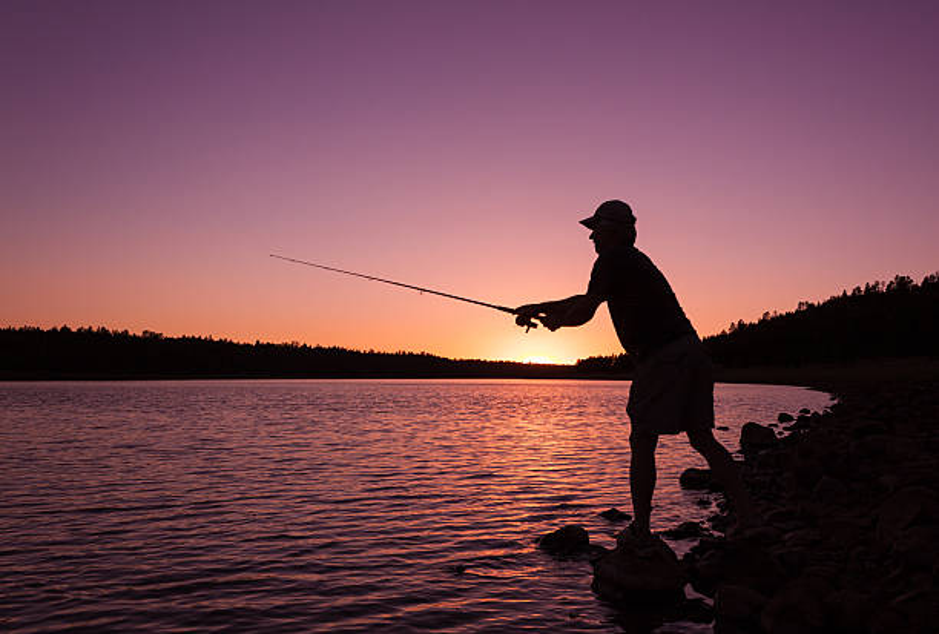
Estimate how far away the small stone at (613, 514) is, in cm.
875.8
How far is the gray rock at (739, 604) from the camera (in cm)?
482.8
